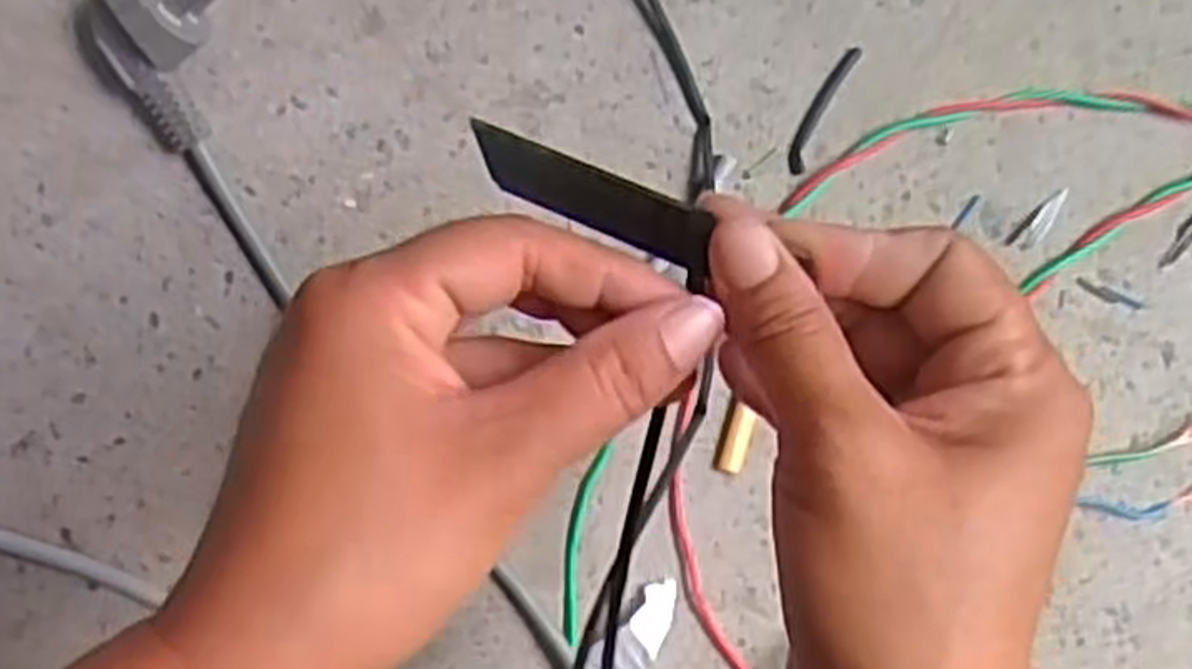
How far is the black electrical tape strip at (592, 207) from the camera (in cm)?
29.7
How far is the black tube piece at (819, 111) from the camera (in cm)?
46.5
